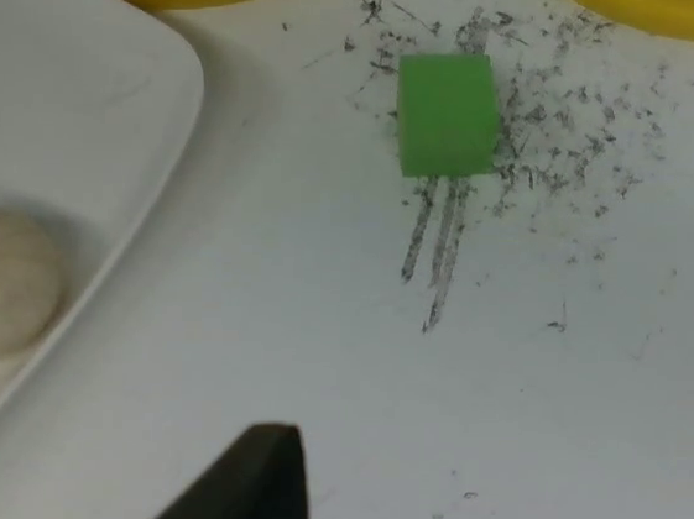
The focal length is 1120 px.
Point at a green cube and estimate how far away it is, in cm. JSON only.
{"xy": [444, 79], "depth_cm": 41.9}
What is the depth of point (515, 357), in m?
0.404
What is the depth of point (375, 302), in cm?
40.9
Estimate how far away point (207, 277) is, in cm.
40.7
